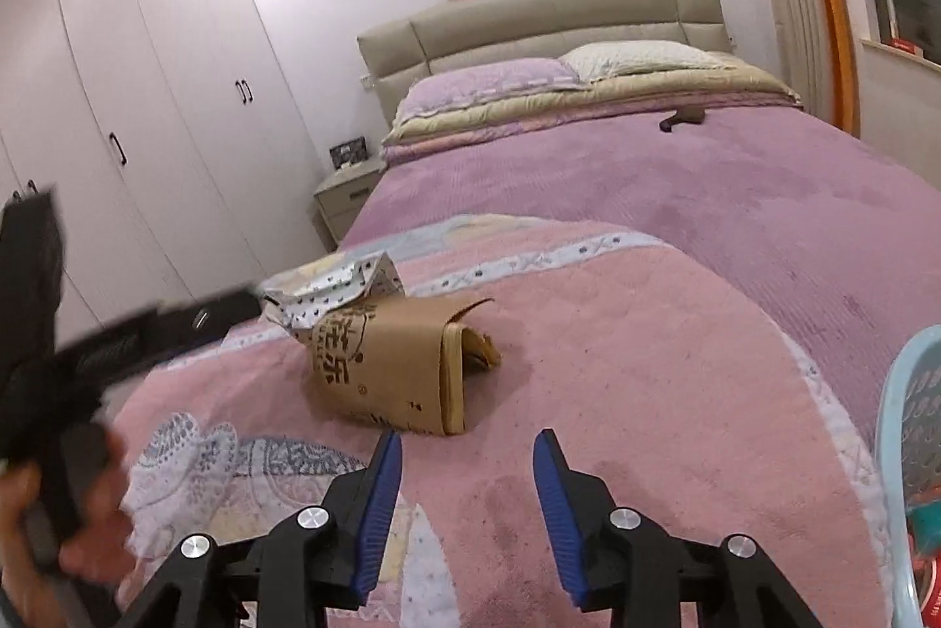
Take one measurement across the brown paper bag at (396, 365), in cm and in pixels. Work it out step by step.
Physical size ≈ 9.1 cm
Opposite edges: (313, 365), (496, 365)
Apparent size = 496 - 313 = 183 px
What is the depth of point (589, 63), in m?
1.223
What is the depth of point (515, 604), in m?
0.117
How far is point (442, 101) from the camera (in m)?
1.312
